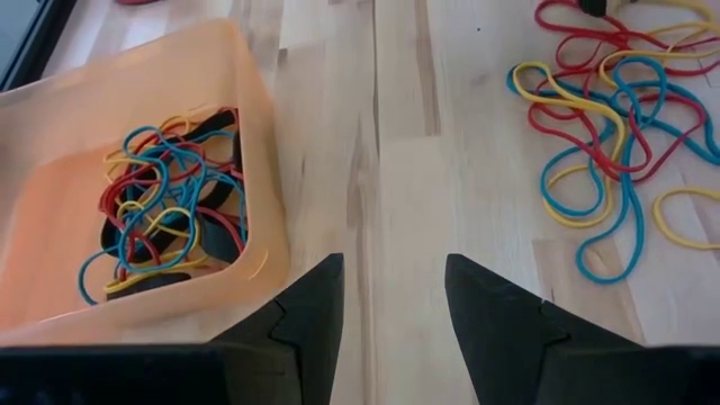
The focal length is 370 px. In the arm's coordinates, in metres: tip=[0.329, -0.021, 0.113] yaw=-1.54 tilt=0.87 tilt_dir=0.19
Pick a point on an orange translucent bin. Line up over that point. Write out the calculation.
Orange translucent bin: pixel (71, 114)
Going straight down, the gripper lands at: (418, 332)
Offset right in the picture ≈ -0.257 m
Offset up in the picture ≈ 0.167 m
Picture right, in the arm's axes = (cos(yaw), sin(yaw)) = (cos(-1.54), sin(-1.54)) = (0.031, -1.000)
Picture up, in the arm's axes = (-sin(yaw), cos(yaw)) = (1.000, 0.031)
Move = offset right × picture right + offset up × picture up = -0.257 × (0.031, -1.000) + 0.167 × (1.000, 0.031) = (0.159, 0.262) m
Target = tip + move = (0.329, -0.021) + (0.159, 0.262) = (0.488, 0.241) m
Distance to move = √(0.159² + 0.262²) = 0.306 m
Lined up to begin with (within 0.02 m)? 0.306 ≥ 0.02, so no
